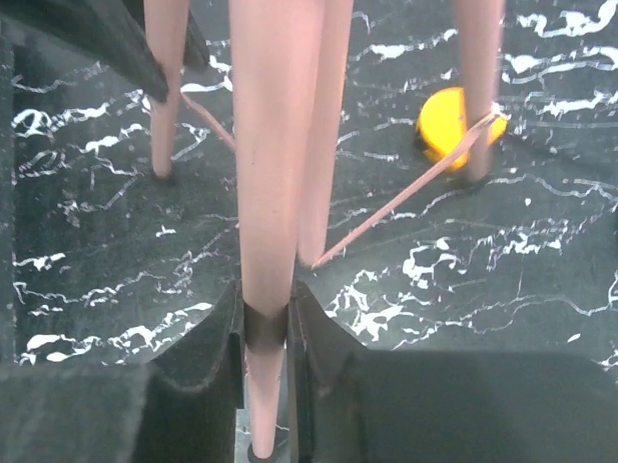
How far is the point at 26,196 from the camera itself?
35.6 cm

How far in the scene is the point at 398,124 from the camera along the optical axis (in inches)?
14.27

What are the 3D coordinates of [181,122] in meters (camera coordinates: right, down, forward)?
(-0.111, -0.095, 0.369)

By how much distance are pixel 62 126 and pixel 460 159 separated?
340 millimetres

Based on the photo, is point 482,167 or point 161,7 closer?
point 161,7

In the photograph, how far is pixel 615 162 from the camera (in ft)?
1.145

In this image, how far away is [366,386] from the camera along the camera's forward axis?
0.124ft

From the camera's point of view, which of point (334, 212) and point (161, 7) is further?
point (334, 212)

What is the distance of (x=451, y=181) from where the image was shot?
1.143 ft

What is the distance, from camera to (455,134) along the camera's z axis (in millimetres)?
335

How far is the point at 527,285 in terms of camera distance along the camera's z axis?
12.83 inches

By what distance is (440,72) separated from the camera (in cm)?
37.4

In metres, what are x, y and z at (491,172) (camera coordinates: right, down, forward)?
(0.141, -0.046, 0.350)

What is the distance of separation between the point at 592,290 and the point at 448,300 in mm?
101

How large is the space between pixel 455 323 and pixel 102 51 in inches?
10.99

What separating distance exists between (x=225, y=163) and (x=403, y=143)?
0.478 ft

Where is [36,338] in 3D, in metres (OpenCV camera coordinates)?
(-0.214, 0.084, 0.323)

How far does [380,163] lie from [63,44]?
246 millimetres

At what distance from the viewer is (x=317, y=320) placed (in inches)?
4.04

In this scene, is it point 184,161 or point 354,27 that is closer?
point 184,161

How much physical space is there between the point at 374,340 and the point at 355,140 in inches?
6.27

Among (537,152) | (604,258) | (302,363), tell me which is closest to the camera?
(302,363)

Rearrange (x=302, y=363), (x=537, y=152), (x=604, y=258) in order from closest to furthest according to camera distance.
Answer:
1. (x=302, y=363)
2. (x=604, y=258)
3. (x=537, y=152)
